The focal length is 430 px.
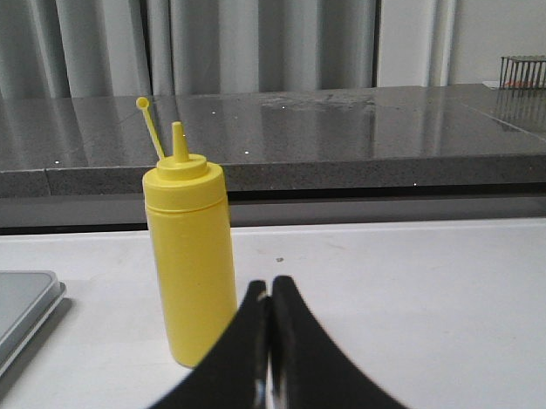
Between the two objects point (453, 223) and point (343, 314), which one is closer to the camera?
point (343, 314)

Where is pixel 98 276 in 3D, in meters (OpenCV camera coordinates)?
(-0.203, 0.084, 0.503)

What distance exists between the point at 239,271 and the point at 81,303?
0.558 feet

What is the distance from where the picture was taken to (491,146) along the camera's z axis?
1.926 ft

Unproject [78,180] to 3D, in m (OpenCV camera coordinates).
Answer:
(-0.260, -0.032, 0.577)

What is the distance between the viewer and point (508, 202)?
1.930 ft

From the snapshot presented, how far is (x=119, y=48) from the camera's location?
1.108 metres

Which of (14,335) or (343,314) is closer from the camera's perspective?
(14,335)

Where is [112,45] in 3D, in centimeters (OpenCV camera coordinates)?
(-41.5, -41.2, 111.0)

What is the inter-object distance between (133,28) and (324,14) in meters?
0.482

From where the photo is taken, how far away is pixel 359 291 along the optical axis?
1.494 ft

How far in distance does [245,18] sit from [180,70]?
216 millimetres

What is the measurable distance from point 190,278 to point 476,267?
1.091ft

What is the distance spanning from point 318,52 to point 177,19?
36.8 centimetres

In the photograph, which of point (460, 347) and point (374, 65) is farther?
point (374, 65)

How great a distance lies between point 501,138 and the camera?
62.2cm

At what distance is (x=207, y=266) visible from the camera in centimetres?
32.9

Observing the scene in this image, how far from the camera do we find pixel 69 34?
109.5cm

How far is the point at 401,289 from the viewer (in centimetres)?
45.7

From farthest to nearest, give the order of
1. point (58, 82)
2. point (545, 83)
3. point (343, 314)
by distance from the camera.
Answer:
point (58, 82)
point (545, 83)
point (343, 314)

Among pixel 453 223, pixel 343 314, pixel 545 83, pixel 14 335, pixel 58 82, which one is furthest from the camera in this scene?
pixel 58 82

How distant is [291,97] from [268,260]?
62.2 cm

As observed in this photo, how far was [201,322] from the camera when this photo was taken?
1.134 ft
